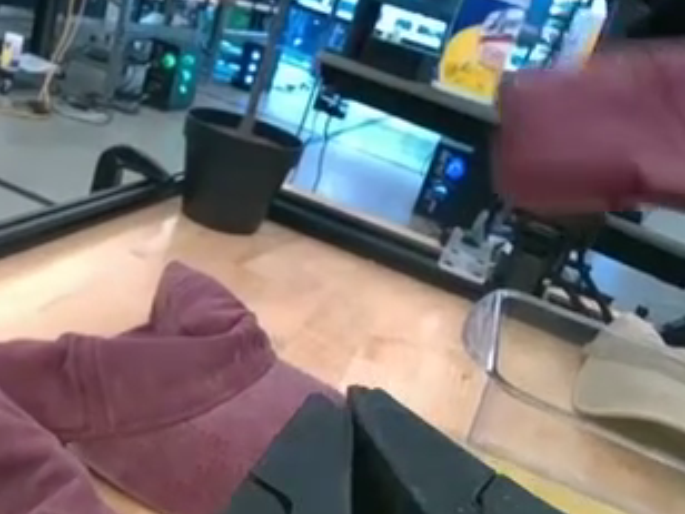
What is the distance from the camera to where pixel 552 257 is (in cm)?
76.2

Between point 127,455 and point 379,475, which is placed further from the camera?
point 127,455

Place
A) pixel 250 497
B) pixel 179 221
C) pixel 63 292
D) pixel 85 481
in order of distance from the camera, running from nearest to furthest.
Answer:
pixel 250 497 < pixel 85 481 < pixel 63 292 < pixel 179 221

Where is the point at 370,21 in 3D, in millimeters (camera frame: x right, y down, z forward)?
(47, -436, 1361)

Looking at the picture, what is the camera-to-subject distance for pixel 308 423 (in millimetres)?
90

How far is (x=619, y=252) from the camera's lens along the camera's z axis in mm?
1173

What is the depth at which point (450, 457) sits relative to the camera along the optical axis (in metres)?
0.080

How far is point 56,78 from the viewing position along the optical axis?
4680 millimetres

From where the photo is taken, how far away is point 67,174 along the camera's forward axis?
3.434m

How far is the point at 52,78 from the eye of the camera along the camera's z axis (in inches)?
179.83

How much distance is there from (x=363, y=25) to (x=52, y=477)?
124.4 cm

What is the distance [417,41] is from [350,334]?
0.871 meters

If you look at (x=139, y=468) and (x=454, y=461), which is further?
(x=139, y=468)

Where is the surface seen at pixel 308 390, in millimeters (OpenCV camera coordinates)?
(-20, 73, 389)

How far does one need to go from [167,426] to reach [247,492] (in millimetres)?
284

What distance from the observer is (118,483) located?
0.328 meters

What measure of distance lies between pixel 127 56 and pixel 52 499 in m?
5.194

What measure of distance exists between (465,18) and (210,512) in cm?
109.8

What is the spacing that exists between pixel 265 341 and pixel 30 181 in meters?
3.125

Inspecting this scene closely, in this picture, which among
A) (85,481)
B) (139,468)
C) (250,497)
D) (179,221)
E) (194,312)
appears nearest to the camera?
(250,497)

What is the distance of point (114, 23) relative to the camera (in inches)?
192.31

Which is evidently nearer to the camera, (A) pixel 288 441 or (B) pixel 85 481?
(A) pixel 288 441

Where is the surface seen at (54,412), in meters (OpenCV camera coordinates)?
(-0.141, 0.076, 0.337)
